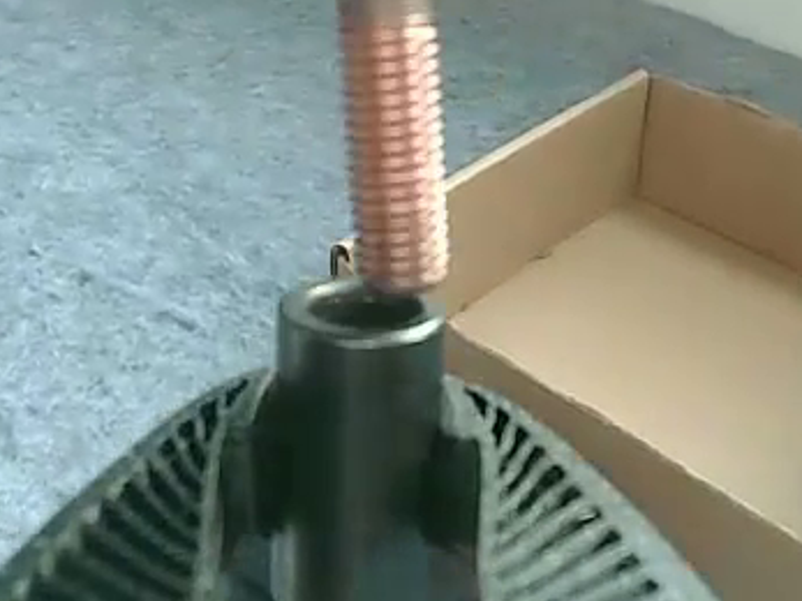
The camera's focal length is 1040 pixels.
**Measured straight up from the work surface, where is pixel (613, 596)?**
13.8 centimeters

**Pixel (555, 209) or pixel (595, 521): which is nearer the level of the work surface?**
Pixel (555, 209)

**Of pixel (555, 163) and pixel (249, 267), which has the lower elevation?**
Pixel (249, 267)

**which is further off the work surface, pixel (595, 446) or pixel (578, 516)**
Pixel (578, 516)

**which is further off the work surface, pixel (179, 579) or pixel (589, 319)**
Pixel (179, 579)

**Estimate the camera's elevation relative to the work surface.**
21.4 centimeters

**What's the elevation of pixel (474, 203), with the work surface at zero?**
4.1 centimeters

